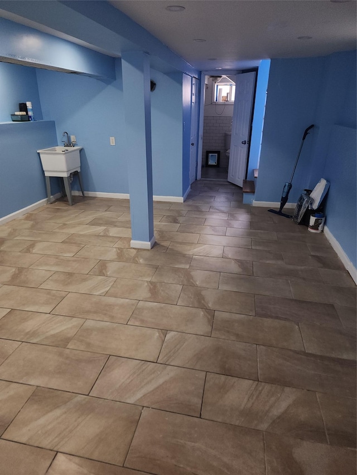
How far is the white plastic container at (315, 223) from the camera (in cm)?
420.7
